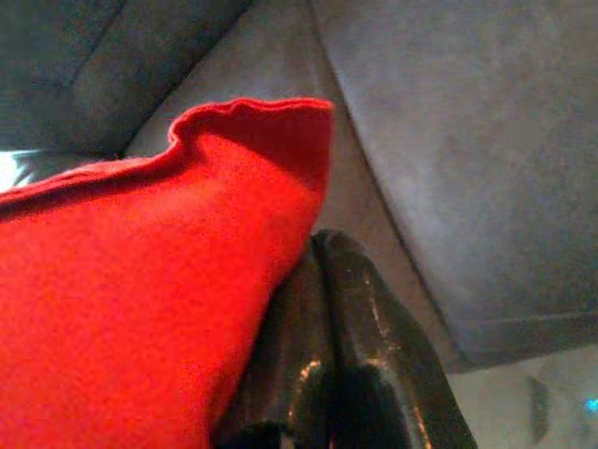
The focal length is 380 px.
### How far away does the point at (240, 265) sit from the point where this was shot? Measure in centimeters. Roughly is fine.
6 centimeters.

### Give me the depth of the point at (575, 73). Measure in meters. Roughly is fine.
0.24 meters.

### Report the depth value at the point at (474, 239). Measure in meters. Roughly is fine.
0.29 meters.

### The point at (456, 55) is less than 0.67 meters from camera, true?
Yes.

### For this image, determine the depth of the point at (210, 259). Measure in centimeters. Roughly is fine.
6 centimeters.

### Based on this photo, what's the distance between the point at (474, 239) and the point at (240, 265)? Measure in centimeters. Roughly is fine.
28 centimeters.

